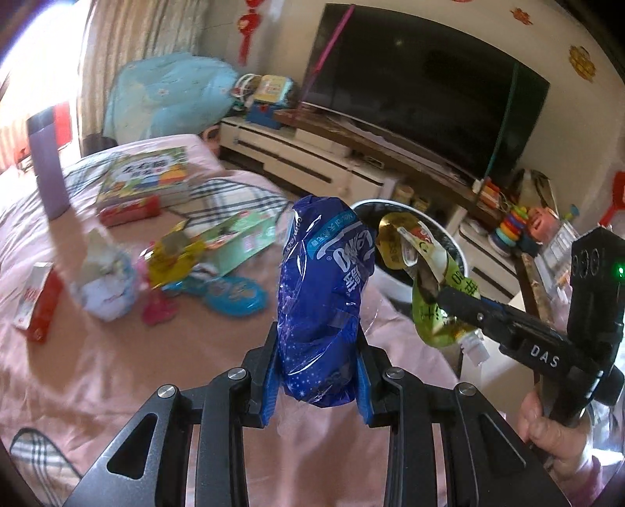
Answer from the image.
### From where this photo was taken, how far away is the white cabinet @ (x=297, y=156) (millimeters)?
Around 1186 mm

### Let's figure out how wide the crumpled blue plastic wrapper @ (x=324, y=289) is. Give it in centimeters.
Around 3.8 cm

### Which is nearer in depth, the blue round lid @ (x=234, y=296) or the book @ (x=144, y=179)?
The blue round lid

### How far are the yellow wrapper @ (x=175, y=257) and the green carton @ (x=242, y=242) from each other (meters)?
Around 0.074 m

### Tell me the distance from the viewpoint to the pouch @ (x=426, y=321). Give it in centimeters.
Around 16.4 cm

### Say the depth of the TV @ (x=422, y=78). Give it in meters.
Around 0.811 m

